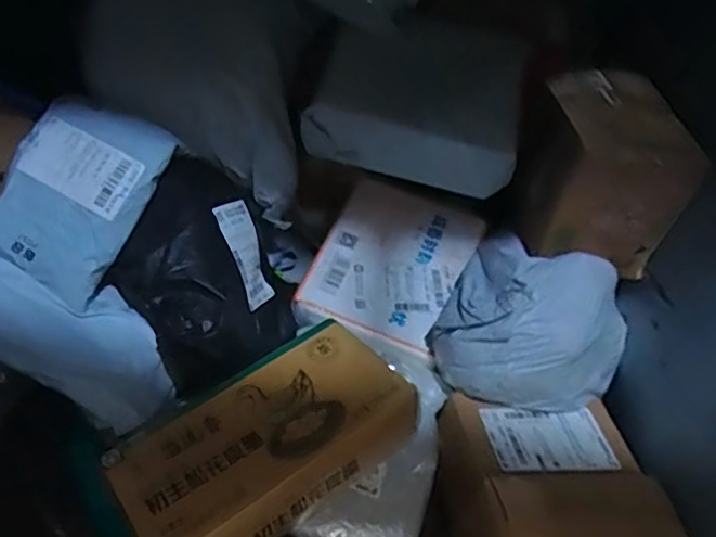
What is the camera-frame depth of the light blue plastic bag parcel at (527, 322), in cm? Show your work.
Edges: (428, 332), (628, 330)
Real size parallel to the image plane ≈ 22.1 cm
Apparent size = √((628 − 428)² + (332 − 330)²) = 200 px
Focal length ≈ 630 px
Distance = focal length × real size / apparent size = 630 × 22.1 / 200 = 69.6 cm
